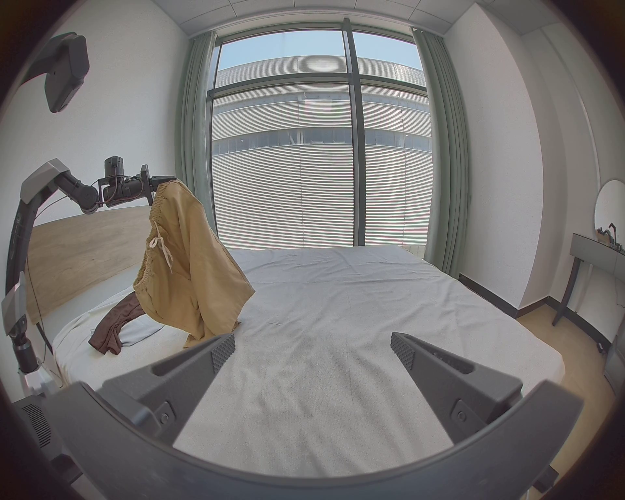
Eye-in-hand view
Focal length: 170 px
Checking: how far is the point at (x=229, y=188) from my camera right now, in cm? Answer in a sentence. In camera coordinates, the point at (x=229, y=188) has a depth of 150.2 cm.
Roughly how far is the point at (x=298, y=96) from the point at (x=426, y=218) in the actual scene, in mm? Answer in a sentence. The distance of the point at (x=298, y=96) from the point at (x=426, y=218) is about 1725 mm.
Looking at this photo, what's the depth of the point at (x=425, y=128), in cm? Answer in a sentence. The camera is separated from the point at (x=425, y=128) by 122.6 cm.
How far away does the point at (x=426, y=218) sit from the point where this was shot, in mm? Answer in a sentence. In this image, the depth of the point at (x=426, y=218) is roughly 1441 mm.
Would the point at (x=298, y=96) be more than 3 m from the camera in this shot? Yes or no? No.
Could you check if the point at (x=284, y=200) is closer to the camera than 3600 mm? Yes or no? Yes.
